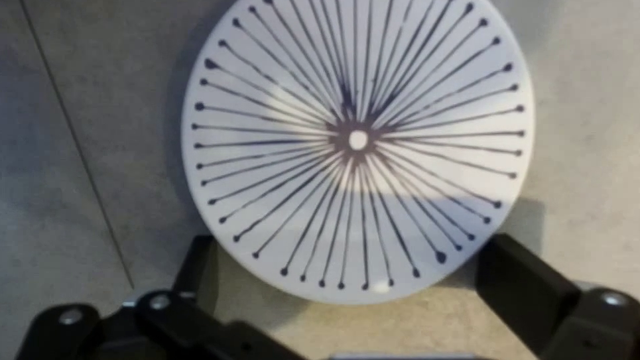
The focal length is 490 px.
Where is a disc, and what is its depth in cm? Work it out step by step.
Location: (359, 122)
Edge pixels: (182, 128), (533, 128)
Apparent size = 533 - 182 = 351 px
Physical size ≈ 10.2 cm
Depth = focal length · physical size / apparent size = 490 · 10.2 / 351 = 14.2 cm
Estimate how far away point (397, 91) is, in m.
0.14
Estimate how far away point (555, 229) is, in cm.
15.6
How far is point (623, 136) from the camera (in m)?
0.15
